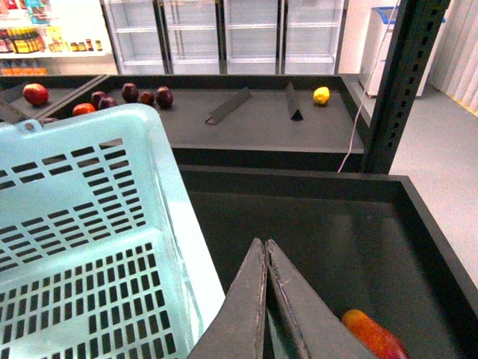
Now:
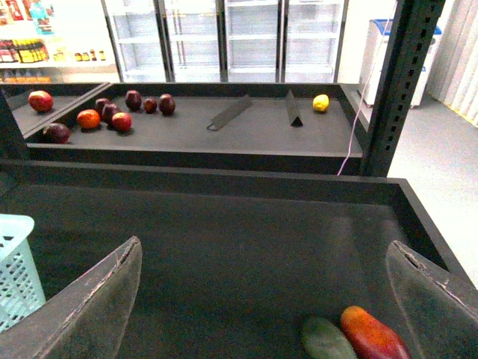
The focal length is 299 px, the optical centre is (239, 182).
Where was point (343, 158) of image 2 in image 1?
[345, 154]
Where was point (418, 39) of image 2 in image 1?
[424, 32]
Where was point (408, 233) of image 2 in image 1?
[410, 231]
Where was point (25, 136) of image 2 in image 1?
hidden
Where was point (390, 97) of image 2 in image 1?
[393, 93]
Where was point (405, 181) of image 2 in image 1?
[407, 178]
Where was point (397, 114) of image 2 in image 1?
[400, 110]
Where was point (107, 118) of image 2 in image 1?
hidden
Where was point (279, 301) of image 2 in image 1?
hidden
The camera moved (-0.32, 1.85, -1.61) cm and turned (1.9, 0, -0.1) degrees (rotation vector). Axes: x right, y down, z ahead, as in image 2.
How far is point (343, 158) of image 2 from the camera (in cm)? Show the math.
Match in image 1: (345, 154)
Lens distortion: small
Corrected for the turn = (345, 154) rotated by (-1.9, 0, 0.1) degrees = (345, 164)
Shift in y = 164 - 158 = 6 px, too small to triangulate
Depth by eye: about 83.8 cm
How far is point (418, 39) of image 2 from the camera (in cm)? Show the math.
Match in image 1: (424, 32)
Lens distortion: small
Corrected for the turn = (424, 32) rotated by (-1.9, 0, 0.1) degrees = (421, 45)
Shift in y = 45 - 39 = 6 px, too small to triangulate
Depth by eye: about 61.3 cm
